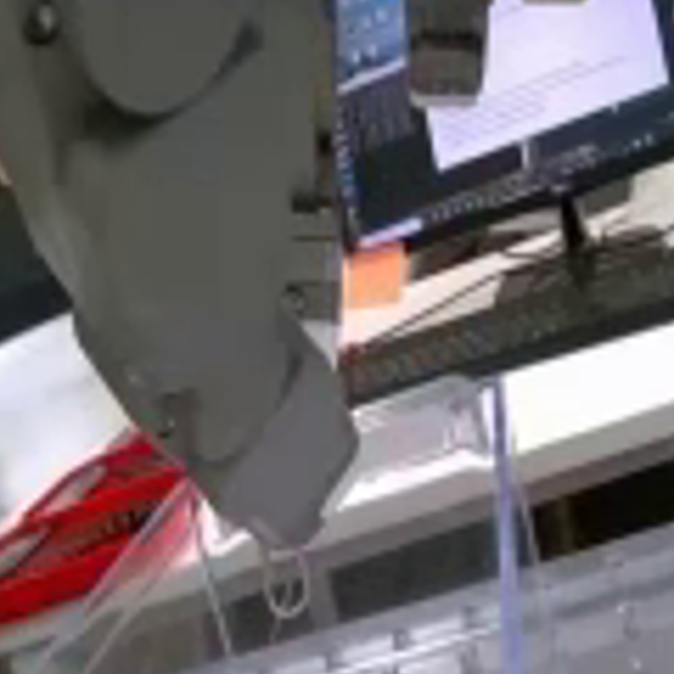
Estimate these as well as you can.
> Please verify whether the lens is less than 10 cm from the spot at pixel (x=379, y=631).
Nope.
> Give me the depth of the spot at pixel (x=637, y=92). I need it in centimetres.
82.4 cm.
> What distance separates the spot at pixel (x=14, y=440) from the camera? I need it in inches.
37.5 in.
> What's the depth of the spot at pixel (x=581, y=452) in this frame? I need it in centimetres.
52.8 cm.
